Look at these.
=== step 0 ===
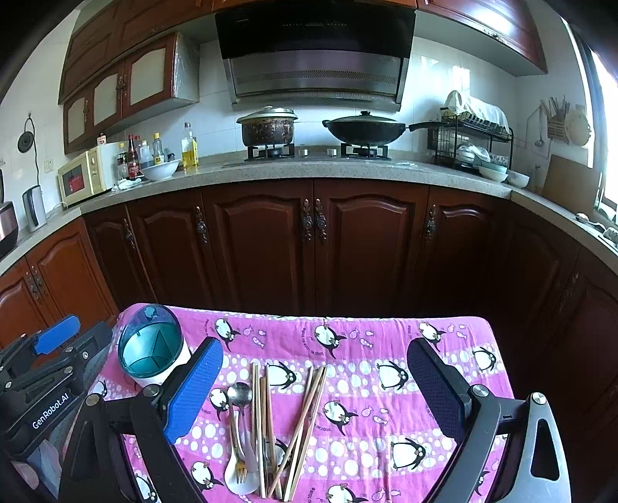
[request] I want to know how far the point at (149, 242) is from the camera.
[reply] around 85.6 cm
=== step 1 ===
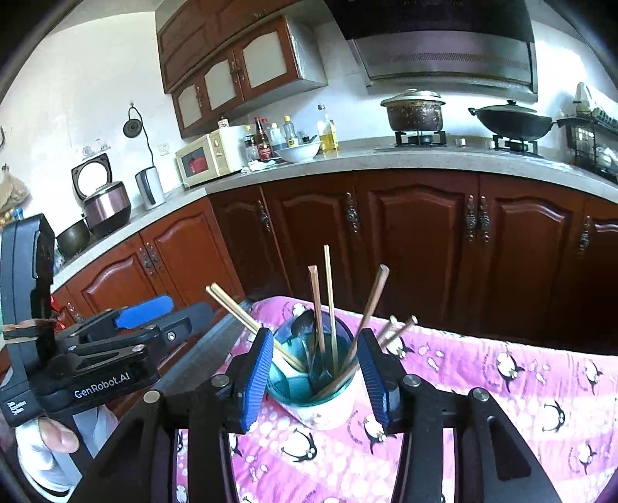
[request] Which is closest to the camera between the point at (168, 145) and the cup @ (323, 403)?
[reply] the cup @ (323, 403)
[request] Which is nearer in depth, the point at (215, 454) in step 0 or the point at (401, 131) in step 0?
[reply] the point at (215, 454) in step 0
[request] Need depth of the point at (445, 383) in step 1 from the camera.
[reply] around 29.3 cm
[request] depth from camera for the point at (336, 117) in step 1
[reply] around 110.3 cm
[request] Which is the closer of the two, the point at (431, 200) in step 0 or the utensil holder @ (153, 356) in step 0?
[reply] the utensil holder @ (153, 356) in step 0
